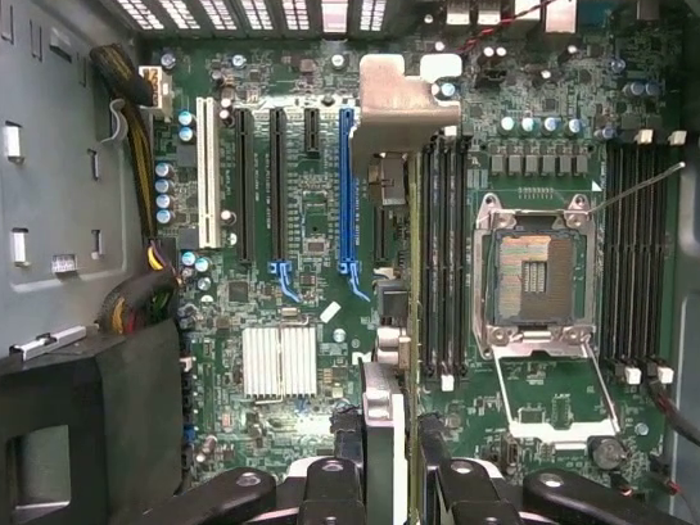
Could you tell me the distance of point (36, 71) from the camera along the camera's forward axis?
0.663 ft

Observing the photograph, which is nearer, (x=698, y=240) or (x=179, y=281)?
(x=179, y=281)

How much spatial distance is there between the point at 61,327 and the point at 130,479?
0.239ft

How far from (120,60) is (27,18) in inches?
1.70

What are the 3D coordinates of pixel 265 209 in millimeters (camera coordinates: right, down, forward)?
(-51, -32, 307)

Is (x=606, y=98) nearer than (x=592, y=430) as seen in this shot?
No

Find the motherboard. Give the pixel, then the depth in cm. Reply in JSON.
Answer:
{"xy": [296, 297], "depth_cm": 30.8}

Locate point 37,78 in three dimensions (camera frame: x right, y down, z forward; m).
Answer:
(-0.124, -0.073, 0.203)

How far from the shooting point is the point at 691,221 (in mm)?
305

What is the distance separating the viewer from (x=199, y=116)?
29.1cm

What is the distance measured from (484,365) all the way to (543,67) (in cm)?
18.6

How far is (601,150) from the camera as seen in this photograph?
0.310 metres

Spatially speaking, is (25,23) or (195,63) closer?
(25,23)

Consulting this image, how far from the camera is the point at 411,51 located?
30.5 centimetres

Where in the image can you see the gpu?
(384,349)

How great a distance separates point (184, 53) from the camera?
0.989 ft

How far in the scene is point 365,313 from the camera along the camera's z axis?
12.23 inches

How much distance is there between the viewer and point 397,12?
0.883ft

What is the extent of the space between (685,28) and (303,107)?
23.8 cm
